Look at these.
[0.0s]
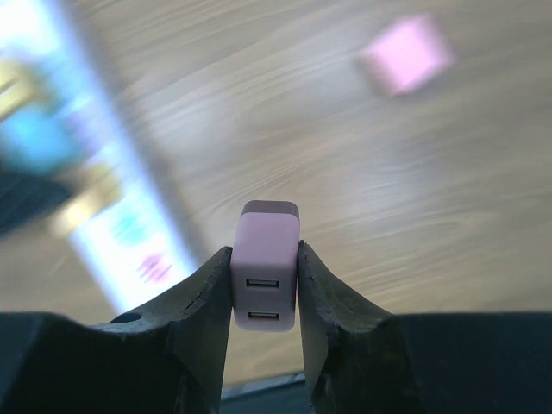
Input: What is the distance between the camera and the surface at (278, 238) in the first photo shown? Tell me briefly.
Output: Maybe 5.1 inches.
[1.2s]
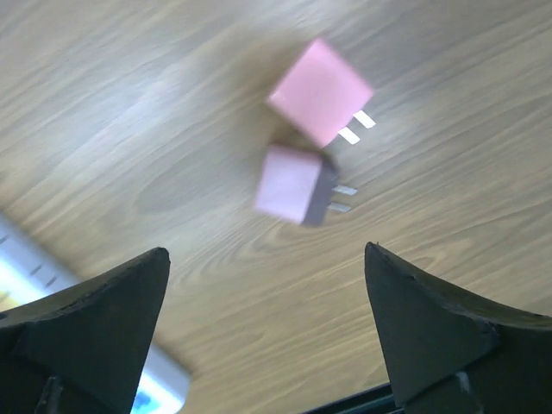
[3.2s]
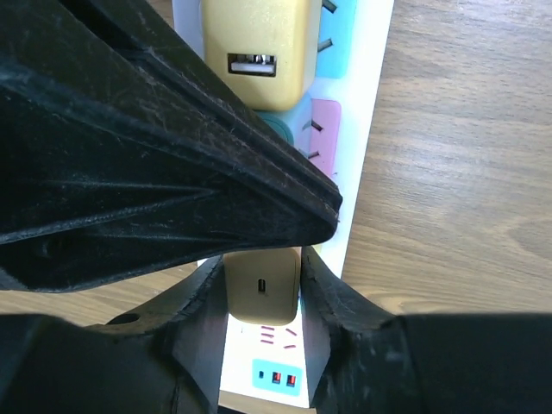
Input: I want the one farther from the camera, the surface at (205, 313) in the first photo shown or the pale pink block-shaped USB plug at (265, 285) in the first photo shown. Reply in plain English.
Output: The pale pink block-shaped USB plug at (265, 285) in the first photo shown, by depth.
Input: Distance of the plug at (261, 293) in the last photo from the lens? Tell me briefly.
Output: Around 4.9 inches.
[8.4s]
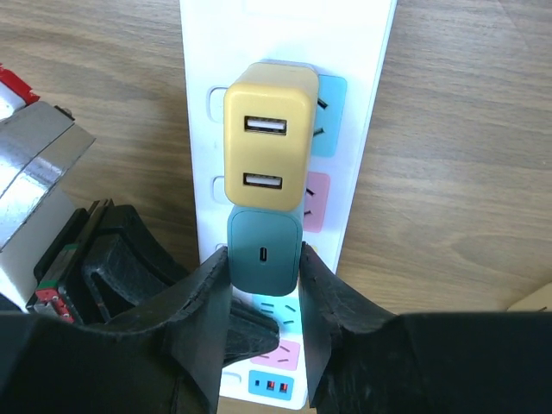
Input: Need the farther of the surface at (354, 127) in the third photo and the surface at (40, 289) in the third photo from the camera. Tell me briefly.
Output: Probably the surface at (354, 127) in the third photo.
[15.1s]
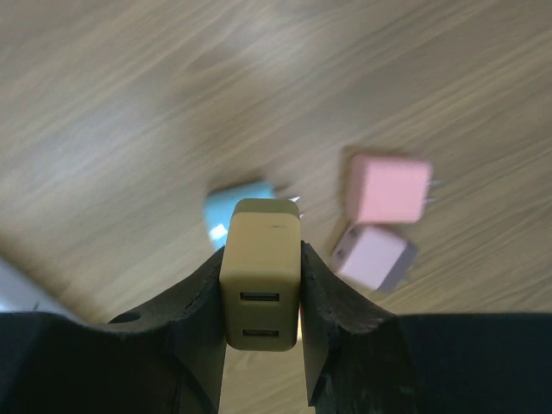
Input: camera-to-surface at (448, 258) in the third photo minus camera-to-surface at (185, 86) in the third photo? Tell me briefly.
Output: Close to 4.8 inches.
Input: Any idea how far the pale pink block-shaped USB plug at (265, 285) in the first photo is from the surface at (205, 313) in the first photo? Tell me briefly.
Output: Around 0.9 inches.
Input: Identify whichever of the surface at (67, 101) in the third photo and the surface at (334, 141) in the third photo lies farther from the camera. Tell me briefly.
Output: Looks like the surface at (334, 141) in the third photo.
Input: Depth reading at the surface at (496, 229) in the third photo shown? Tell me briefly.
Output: Roughly 6.8 inches.
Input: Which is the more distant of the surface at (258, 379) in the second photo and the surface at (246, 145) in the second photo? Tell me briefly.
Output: the surface at (258, 379) in the second photo
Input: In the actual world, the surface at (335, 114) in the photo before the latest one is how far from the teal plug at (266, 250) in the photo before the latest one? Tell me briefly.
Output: Somewhere around 2.4 inches.
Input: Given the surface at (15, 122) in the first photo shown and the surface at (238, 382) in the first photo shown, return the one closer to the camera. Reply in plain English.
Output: The surface at (238, 382) in the first photo shown, I think.
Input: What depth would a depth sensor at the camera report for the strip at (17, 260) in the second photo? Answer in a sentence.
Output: It's roughly 8.9 inches from the lens.
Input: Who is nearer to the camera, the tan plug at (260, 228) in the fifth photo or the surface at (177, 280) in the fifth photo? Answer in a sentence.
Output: The tan plug at (260, 228) in the fifth photo is in front.
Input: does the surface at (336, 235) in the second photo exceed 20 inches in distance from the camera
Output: Nope
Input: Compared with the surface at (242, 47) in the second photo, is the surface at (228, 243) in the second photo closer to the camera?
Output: Nope
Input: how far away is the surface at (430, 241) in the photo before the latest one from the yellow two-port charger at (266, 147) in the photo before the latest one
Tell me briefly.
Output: About 6.1 inches, straight-line.
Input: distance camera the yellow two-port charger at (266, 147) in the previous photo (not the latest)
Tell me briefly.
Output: Roughly 4.0 inches.
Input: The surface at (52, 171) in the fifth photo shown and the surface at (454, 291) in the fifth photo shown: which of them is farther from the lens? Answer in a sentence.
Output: I think the surface at (454, 291) in the fifth photo shown.
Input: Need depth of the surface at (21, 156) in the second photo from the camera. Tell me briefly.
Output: Around 8.6 inches.
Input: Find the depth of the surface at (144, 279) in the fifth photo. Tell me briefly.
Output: 9.4 inches, roughly.
